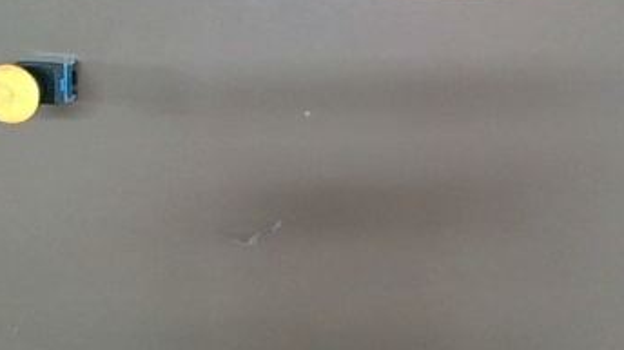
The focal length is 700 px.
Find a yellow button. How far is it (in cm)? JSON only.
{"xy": [9, 89], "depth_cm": 45.2}
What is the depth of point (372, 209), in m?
0.545
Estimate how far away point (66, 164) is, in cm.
54.6
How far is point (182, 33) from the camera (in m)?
0.521
